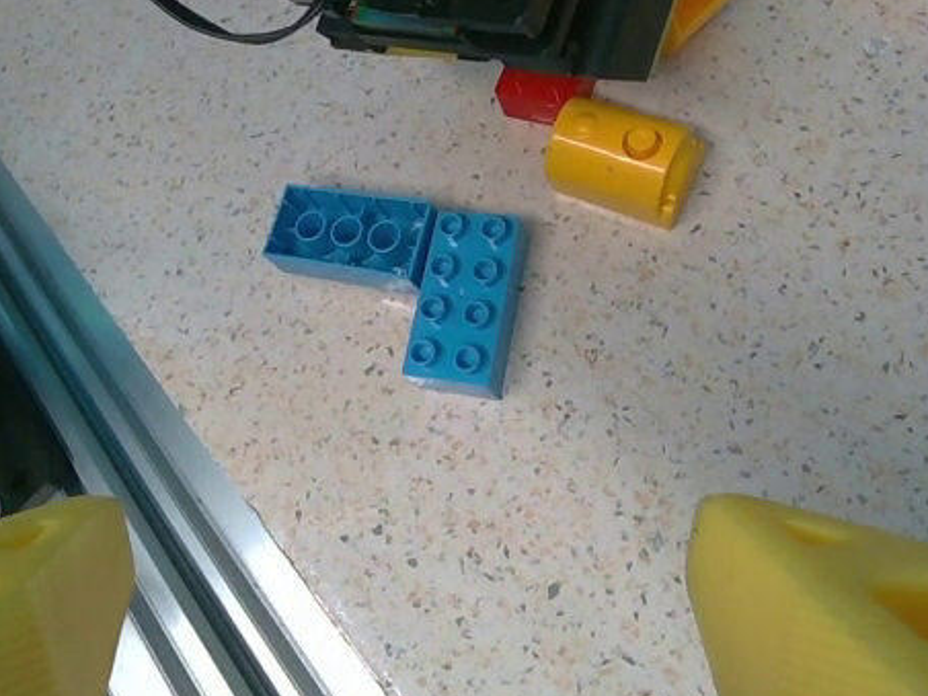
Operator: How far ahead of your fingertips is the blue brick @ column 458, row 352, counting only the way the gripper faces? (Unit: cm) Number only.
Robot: 16.0
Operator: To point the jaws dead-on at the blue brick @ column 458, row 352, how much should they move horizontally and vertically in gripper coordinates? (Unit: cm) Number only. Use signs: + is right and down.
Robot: 1.9, 8.3
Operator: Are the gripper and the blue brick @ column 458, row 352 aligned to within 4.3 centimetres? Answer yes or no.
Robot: no
